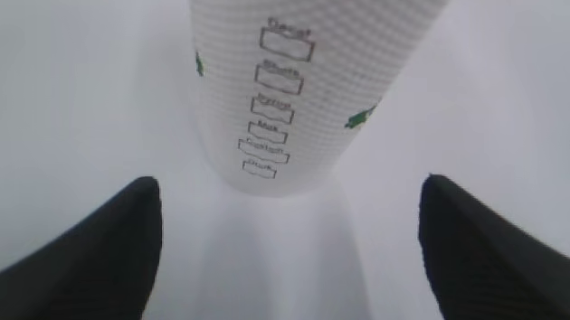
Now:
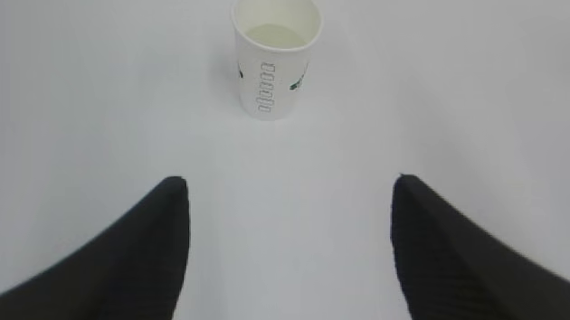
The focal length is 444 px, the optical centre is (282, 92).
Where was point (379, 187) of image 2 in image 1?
out of view
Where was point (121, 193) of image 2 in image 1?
out of view
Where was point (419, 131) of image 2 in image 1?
out of view
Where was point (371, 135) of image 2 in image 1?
hidden
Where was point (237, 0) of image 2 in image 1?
out of view
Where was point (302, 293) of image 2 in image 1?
out of view
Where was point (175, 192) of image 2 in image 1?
on the gripper
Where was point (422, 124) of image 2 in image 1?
out of view
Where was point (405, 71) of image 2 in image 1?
out of view
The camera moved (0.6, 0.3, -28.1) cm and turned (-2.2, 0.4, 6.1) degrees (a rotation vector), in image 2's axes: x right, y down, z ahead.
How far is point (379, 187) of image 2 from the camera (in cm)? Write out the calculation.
Same point in image 1: out of view, so can't triangulate
Estimated depth ~ 41.1 cm
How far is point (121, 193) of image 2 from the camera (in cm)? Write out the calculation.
Same point in image 1: out of view, so can't triangulate
Estimated depth ~ 38.6 cm
